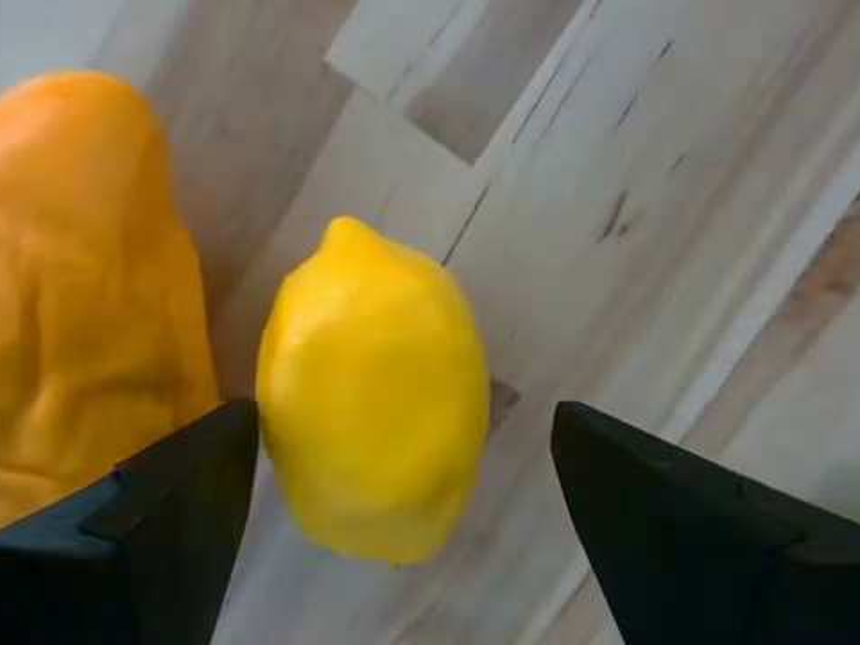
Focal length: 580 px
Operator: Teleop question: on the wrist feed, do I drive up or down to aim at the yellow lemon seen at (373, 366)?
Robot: up
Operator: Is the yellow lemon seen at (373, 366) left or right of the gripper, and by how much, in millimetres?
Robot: left: 9
